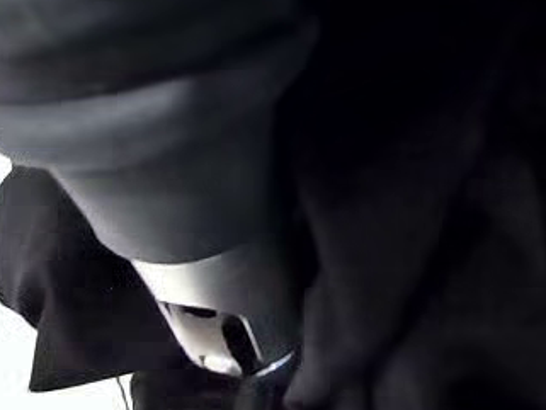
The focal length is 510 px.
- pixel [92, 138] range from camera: 5.7cm
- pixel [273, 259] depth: 7.5cm
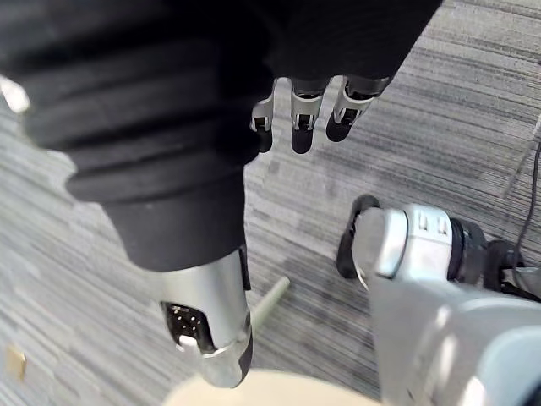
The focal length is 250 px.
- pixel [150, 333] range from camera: 75.2cm
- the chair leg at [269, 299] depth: 56.6cm
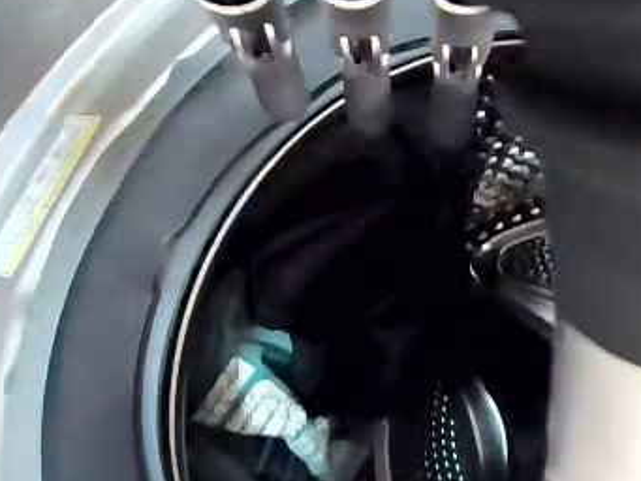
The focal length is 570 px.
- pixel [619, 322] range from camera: 6.8cm
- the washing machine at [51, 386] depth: 25.4cm
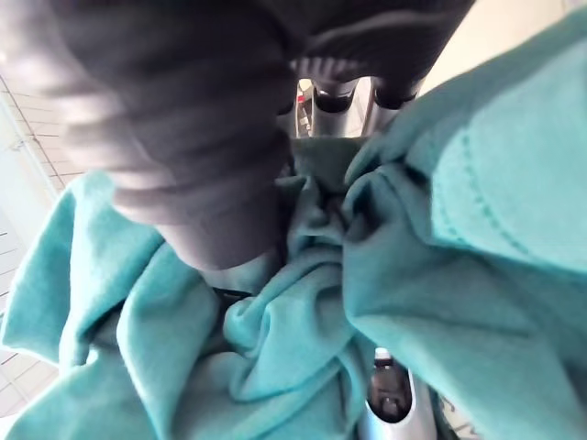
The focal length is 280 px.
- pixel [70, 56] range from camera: 4.0cm
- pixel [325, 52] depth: 7.6cm
